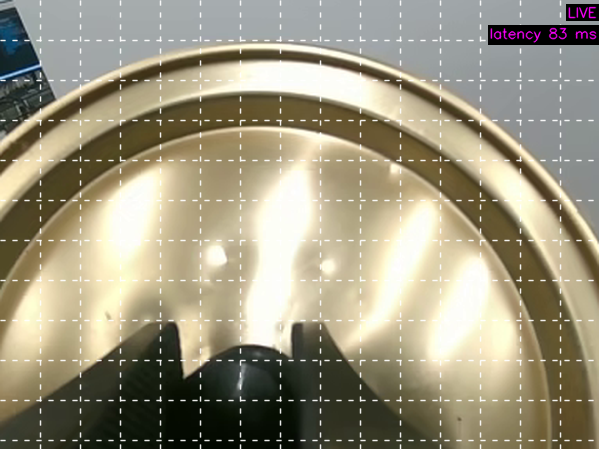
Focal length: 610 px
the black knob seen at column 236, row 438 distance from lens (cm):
11.4
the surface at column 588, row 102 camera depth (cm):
48.9
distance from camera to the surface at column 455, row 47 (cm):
50.0
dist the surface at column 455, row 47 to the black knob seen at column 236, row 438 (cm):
45.2
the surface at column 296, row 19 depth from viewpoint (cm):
53.0
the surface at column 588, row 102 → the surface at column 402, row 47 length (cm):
15.9
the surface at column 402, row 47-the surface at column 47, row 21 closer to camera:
surface at column 402, row 47
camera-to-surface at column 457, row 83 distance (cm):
51.4
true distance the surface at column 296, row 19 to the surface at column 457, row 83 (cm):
15.1
